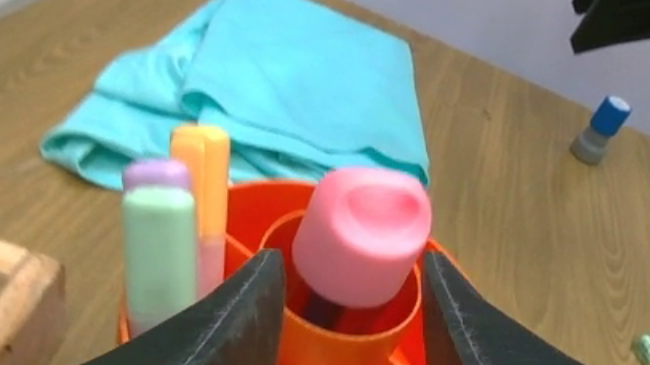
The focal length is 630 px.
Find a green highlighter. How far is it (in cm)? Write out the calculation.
Position in the image: (159, 213)
Edges: (126, 262), (196, 259)
Size in the image = √((196 - 126)² + (262 - 259)²) = 70 px
True size ≈ 2.2 cm
Distance from the camera = focal length · true size / size in the image = 630 · 2.2 / 70 = 19.8 cm
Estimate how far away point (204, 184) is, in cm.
23.7
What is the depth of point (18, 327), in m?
0.242
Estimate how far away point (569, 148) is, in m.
0.624
